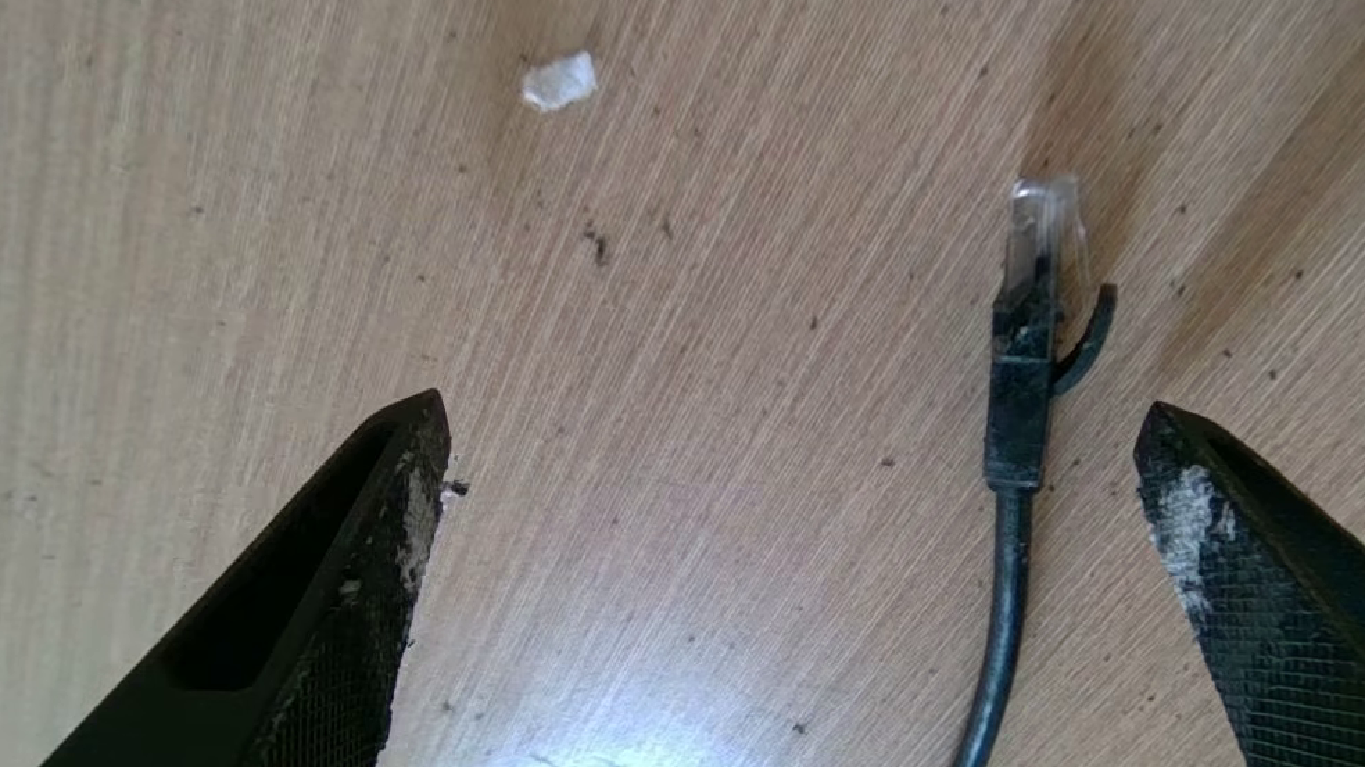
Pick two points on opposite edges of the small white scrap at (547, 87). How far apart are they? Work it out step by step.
Real size ≈ 1.0 cm
Edge pixels: (521, 97), (595, 70)
Size in the image = √((595 − 521)² + (97 − 70)²) = 79 px
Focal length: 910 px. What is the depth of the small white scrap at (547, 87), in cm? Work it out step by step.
Distance from the camera = focal length × real size ÷ size in the image = 910 × 1.0 ÷ 79 = 11.5 cm
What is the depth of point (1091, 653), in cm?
14.8
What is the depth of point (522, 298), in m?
0.13
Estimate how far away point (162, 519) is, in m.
0.16
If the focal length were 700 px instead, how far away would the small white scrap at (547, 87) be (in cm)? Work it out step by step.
Distance from the camera = focal length × real size ÷ size in the image = 700 × 1.0 ÷ 79 = 8.9 cm
